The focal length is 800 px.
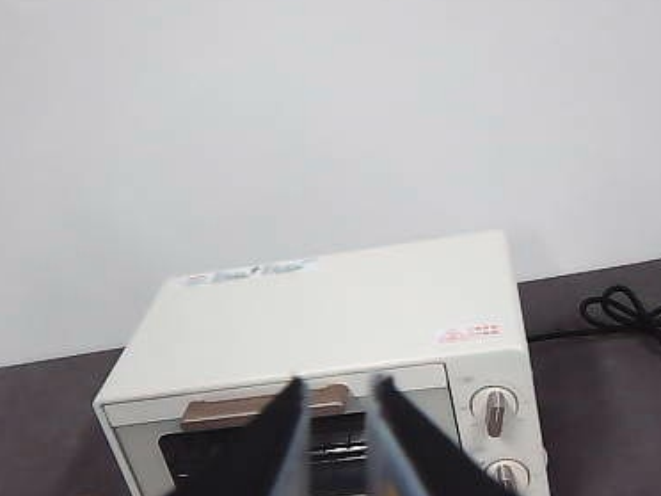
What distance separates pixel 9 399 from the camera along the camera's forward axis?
3.583 feet

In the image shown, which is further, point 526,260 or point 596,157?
point 526,260

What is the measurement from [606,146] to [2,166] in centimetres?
76.9

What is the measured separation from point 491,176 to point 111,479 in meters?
0.577

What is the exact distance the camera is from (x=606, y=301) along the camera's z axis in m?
0.918

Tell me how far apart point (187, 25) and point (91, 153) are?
0.212m

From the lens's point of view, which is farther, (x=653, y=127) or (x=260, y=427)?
(x=653, y=127)

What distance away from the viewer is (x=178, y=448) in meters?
0.690

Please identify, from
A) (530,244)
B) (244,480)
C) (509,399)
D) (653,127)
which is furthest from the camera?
(530,244)

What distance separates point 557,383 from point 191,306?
404 millimetres

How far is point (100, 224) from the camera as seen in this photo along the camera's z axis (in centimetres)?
107.6

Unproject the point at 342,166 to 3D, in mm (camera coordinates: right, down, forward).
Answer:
(15, -105, 1021)

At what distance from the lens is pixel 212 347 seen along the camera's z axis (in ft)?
2.296

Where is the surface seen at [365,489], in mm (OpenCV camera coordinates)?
(30, 208, 692)

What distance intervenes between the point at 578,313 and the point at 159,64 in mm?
595

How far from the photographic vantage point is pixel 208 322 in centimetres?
74.0

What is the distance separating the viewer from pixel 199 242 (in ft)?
3.540

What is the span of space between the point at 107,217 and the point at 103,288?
0.110m

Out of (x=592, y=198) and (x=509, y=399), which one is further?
(x=592, y=198)

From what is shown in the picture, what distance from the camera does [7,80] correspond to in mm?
995

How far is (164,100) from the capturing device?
3.268ft

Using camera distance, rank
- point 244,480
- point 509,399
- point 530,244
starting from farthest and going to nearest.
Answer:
point 530,244, point 509,399, point 244,480

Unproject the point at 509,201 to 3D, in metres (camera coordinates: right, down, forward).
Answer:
(0.231, -0.060, 1.029)
